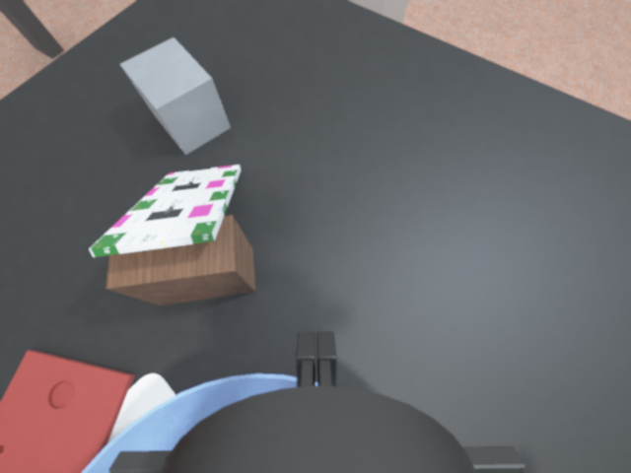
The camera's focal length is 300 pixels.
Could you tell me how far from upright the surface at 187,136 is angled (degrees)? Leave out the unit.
0
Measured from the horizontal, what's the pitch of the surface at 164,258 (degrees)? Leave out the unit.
0
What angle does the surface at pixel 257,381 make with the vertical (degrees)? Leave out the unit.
26
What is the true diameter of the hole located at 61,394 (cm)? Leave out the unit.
2.2
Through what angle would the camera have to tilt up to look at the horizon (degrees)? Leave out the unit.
69
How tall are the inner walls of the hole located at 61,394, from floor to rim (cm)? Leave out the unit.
0.4
